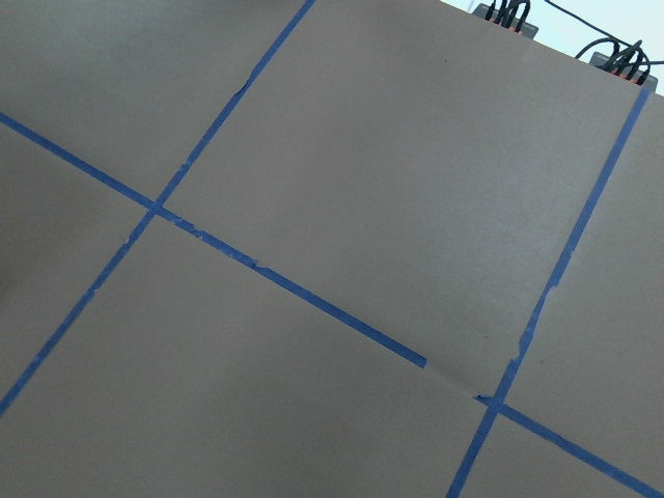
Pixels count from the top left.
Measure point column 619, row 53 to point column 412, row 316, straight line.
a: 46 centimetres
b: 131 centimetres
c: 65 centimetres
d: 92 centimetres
a

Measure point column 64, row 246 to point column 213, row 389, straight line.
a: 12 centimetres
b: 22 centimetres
b

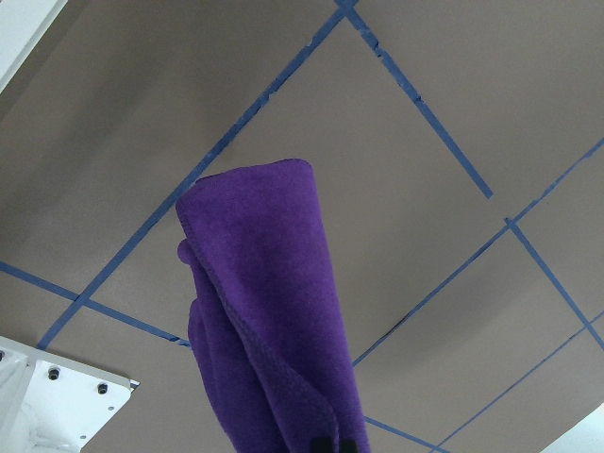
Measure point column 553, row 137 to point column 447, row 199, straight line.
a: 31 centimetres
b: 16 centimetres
b

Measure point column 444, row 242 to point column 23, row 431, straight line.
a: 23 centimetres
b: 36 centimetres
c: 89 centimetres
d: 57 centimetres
d

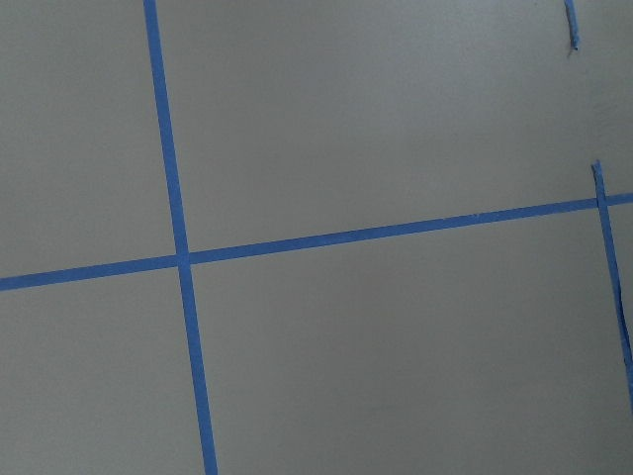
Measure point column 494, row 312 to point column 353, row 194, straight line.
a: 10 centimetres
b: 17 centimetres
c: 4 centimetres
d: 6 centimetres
b

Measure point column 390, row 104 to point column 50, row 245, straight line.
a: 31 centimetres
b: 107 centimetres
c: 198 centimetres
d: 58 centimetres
a

